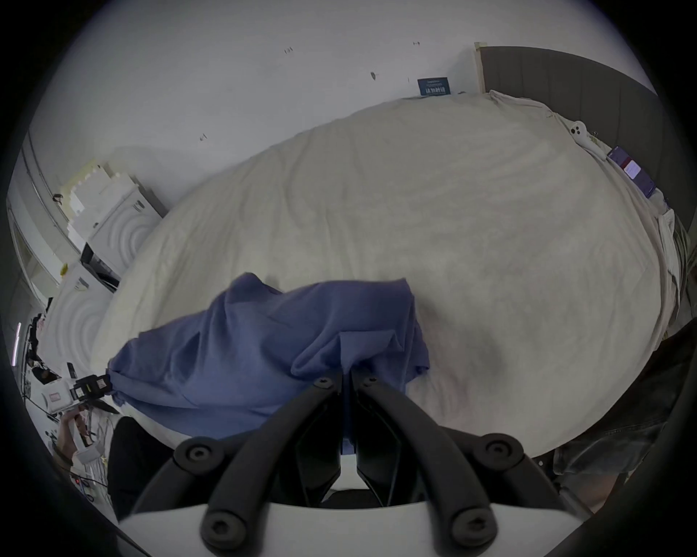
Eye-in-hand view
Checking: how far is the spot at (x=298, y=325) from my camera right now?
0.137 m
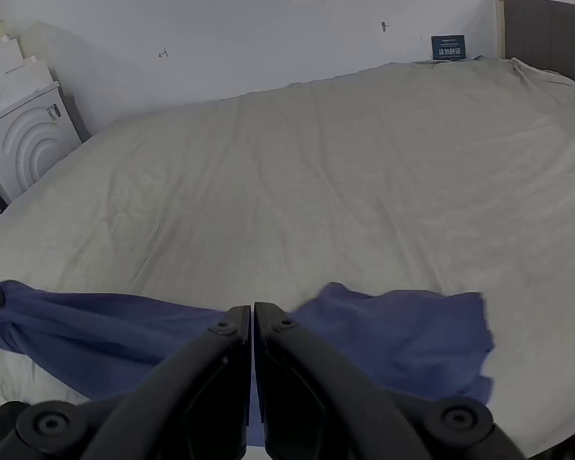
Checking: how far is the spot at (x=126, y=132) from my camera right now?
0.967 m
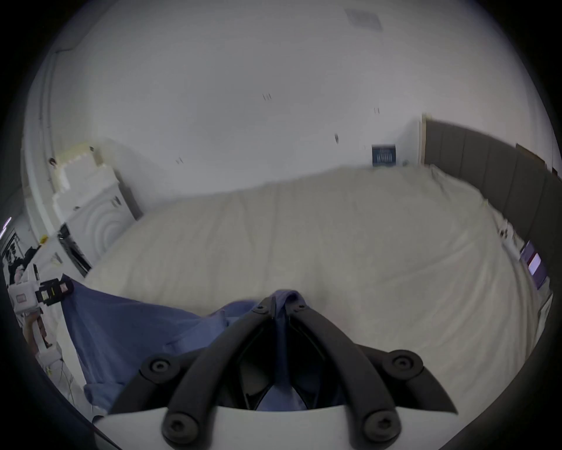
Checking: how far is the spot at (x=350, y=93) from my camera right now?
0.671 m
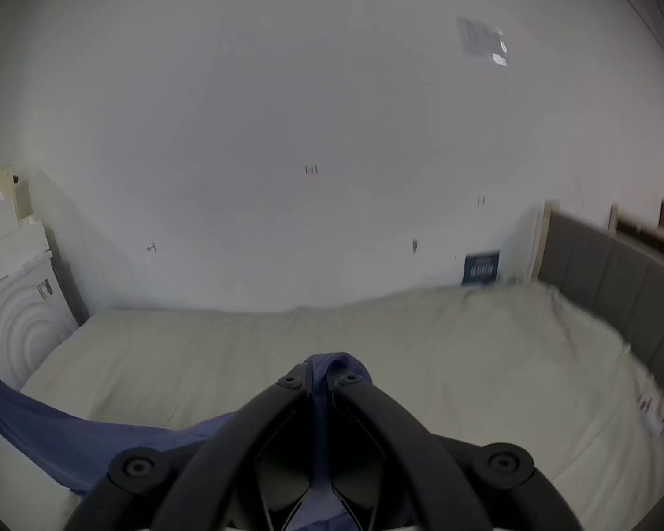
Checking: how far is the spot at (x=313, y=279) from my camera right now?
0.881 m
